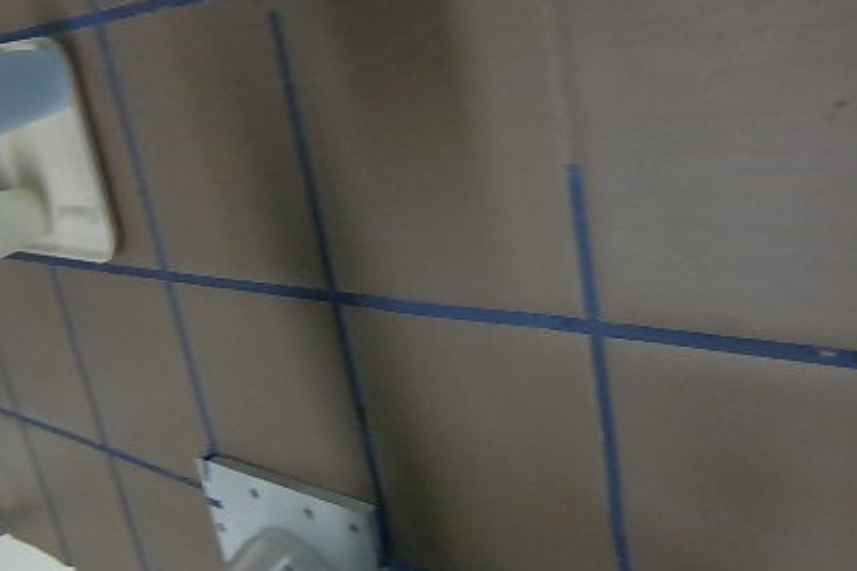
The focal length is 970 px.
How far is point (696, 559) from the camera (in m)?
0.60
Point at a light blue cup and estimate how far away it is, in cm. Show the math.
Position in the image: (5, 88)
Edges: (3, 49), (18, 124)
Size in pixels = √((18 − 3)² + (124 − 49)²) = 76 px
Actual size ≈ 6.7 cm
Distance from the camera = focal length × actual size / size in pixels = 970 × 6.7 / 76 = 85.5 cm
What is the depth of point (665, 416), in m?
0.58
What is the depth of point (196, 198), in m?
0.83
